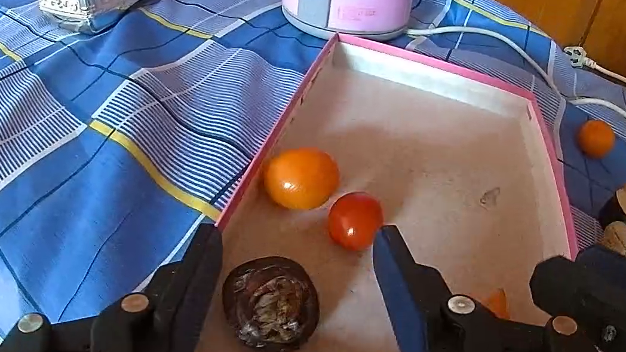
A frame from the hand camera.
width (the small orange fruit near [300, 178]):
3.9 cm.
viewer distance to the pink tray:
26.2 cm.
